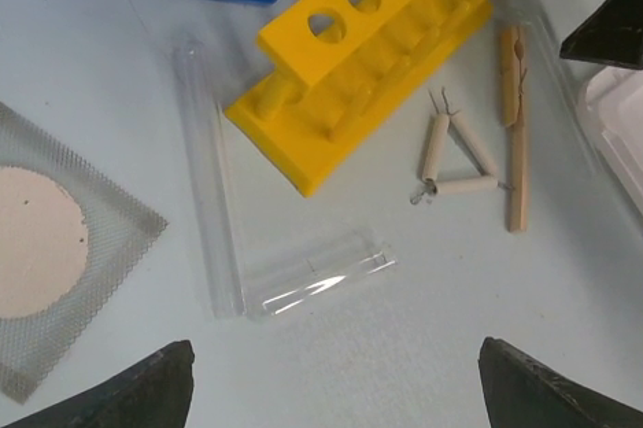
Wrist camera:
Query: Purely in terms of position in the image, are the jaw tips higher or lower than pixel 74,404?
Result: higher
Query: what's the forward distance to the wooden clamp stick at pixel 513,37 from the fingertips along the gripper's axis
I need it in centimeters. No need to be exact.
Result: 34
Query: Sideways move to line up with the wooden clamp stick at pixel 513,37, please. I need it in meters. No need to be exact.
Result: right by 0.15
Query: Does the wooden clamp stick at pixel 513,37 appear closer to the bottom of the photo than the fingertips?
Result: no
